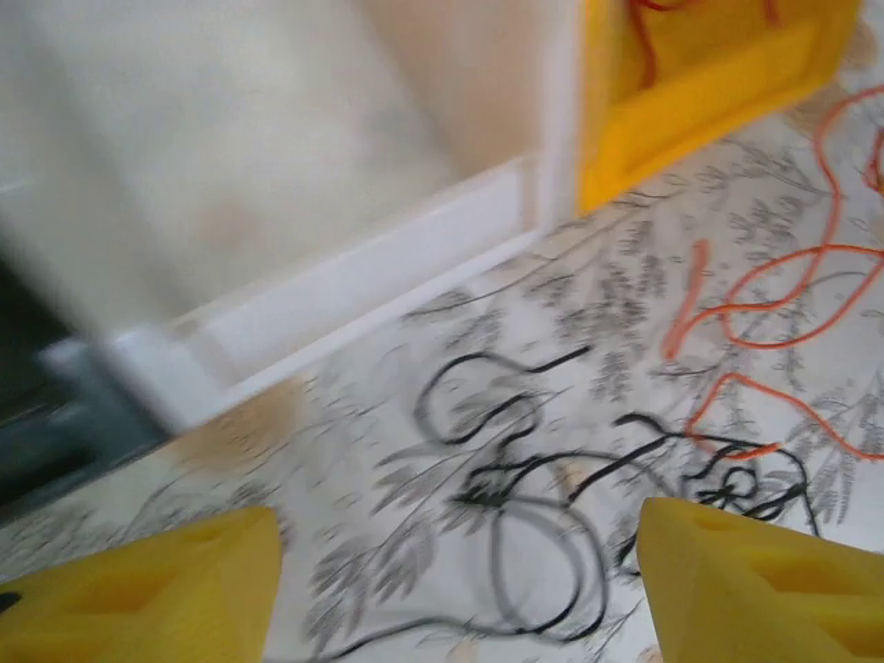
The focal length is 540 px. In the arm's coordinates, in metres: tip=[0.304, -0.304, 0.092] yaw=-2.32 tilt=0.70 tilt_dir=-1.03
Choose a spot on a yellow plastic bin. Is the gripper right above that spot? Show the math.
Yellow plastic bin: pixel (732, 65)
Spot straight below the gripper: (401, 497)
Offset right in the image ≈ 0.095 m
Offset up in the image ≈ 0.127 m
Image right, in the arm's axes = (cos(yaw), sin(yaw)) = (cos(-2.32), sin(-2.32)) = (-0.681, -0.732)
Image up, in the arm's axes = (-sin(yaw), cos(yaw)) = (0.732, -0.681)
Move = offset right * image right + offset up * image up = 0.095 * (-0.681, -0.732) + 0.127 * (0.732, -0.681) = (0.028, -0.156) m
Target = tip + move = (0.304, -0.304) + (0.028, -0.156) = (0.332, -0.460) m
Distance to move = sqrt(0.028^2 + (-0.156)^2) = 0.158 m
Lined up (within 0.02 m)? 0.158 >= 0.02, so no
